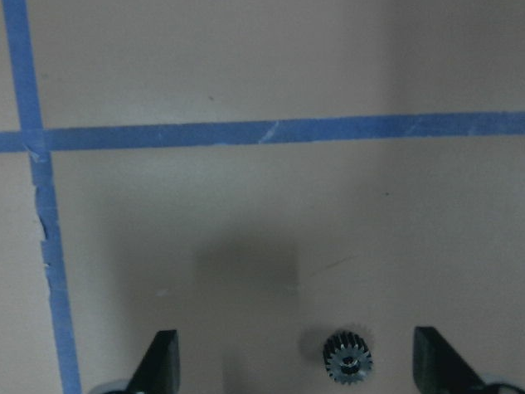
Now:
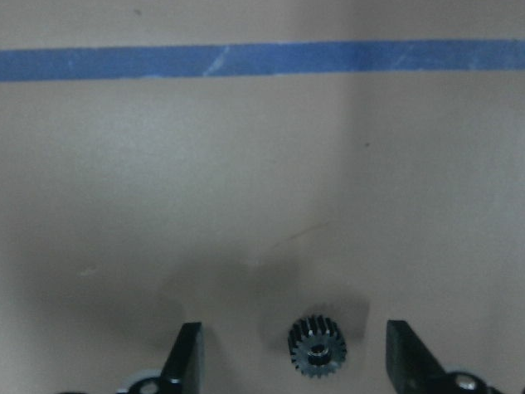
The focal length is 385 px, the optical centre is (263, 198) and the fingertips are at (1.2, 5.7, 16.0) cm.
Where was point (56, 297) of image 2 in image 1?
[137, 312]
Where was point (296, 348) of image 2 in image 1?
[330, 359]
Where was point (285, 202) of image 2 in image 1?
[321, 239]
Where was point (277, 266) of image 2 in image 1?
[314, 291]
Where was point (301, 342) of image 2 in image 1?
[334, 354]
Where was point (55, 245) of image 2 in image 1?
[140, 271]
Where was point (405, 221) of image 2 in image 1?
[420, 254]
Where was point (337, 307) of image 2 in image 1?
[364, 326]
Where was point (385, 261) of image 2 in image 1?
[404, 288]
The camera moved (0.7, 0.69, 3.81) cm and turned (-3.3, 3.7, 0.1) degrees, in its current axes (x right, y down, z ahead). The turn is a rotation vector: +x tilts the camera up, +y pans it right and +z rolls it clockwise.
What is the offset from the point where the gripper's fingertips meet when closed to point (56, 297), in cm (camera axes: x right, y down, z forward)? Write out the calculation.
In image 1: (137, 312)
Lens distortion: small
Without the rotation = (137, 312) rotated by (3.3, -3.7, -0.1) degrees = (111, 291)
Shift in x = 111 − 56 = 55 px
Pixels from centre = 111 − 263 = -152 px
Depth = (focal length × move right − pixels from centre × move ahead) ÷ shift = (385 × 0.7 − (-152) × 3.81) ÷ 55 = (269.5 − (-579.12)) ÷ 55 = 848.62 ÷ 55 = 15.4 cm
Right of the camera = (x − centre x) × depth ÷ focal length = (56 − 263) × 15.4 ÷ 385 = -8.3 cm
Down from the camera = (y − centre y) × depth ÷ focal length = (297 − 198) × 15.4 ÷ 385 = 4.0 cm
Offset = (right, down, depth) − fingertips = (-8.3, 4.0, 15.4) − (1.2, 5.7, 16.0) = (-9.5, -1.7, -0.6) cm
If I closed now, would that point be between the fingertips? no
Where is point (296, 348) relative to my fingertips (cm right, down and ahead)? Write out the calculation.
In image 1: (330, 359)
Lens distortion: small
Without the rotation = (330, 359) rotated by (3.3, -3.7, -0.1) degrees = (304, 332)
Shift in y = 332 − 348 = -16 px
Pixels from centre = 332 − 198 = 134 px
Depth = (focal length × move down − pixels from centre × move ahead) ÷ shift = (385 × 0.69 − 134 × 3.81) ÷ (-16) = (265.65 − 510.54) ÷ (-16) = -244.89 ÷ (-16) = 15.3 cm
Right of the camera = (x − centre x) × depth ÷ focal length = (296 − 263) × 15.3 ÷ 385 = 1.3 cm
Down from the camera = (y − centre y) × depth ÷ focal length = (348 − 198) × 15.3 ÷ 385 = 6.0 cm
Offset = (right, down, depth) − fingertips = (1.3, 6.0, 15.3) − (1.2, 5.7, 16.0) = (0.1, 0.3, -0.7) cm
If I closed now, would that point be between the fingertips? yes
